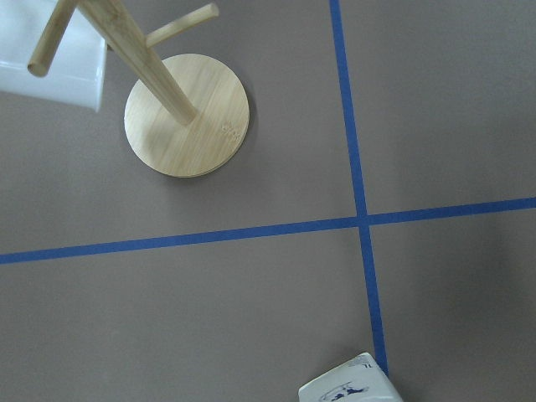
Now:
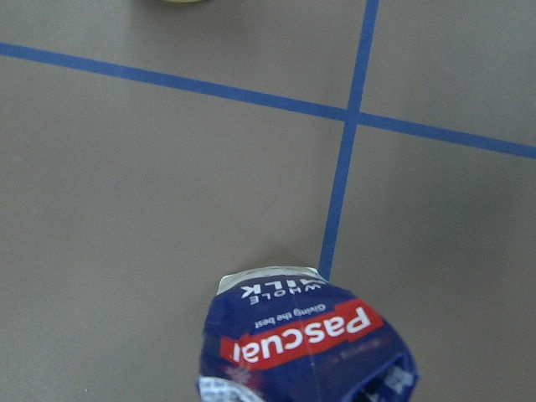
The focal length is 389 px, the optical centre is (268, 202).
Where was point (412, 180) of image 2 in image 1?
[428, 257]
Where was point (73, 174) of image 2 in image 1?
[161, 334]
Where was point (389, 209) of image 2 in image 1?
[417, 287]
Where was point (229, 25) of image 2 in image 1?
[244, 178]
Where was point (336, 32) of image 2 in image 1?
[328, 157]
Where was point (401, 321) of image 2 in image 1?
[457, 377]
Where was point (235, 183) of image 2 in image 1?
[288, 303]
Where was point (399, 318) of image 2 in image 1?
[455, 376]
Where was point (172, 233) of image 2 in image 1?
[251, 358]
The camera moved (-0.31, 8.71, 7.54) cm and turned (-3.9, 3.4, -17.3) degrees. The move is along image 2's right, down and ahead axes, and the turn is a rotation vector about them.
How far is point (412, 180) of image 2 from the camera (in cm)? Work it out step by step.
Match in image 1: (428, 257)
Lens distortion: small
Without the rotation = (428, 257) rotated by (3.9, -3.4, 17.3) degrees = (382, 270)
Parallax in y = 270 - 180 = 90 px
Pixels from centre = 270 - 202 = 68 px
Depth = (focal length * move down - pixels from centre * move ahead) / parallax = (389 * 8.71 - 68 * 7.54) / 90 = (3388.19 - 512.72) / 90 = 2875.47 / 90 = 31.9 cm
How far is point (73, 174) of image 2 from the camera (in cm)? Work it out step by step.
Match in image 1: (161, 334)
Lens distortion: small
Without the rotation = (161, 334) rotated by (3.9, -3.4, 17.3) degrees = (107, 267)
Parallax in y = 267 - 174 = 93 px
Pixels from centre = 267 - 202 = 65 px
Depth = (focal length * move down - pixels from centre * move ahead) / parallax = (389 * 8.71 - 65 * 7.54) / 93 = (3388.19 - 490.1) / 93 = 2898.09 / 93 = 31.2 cm
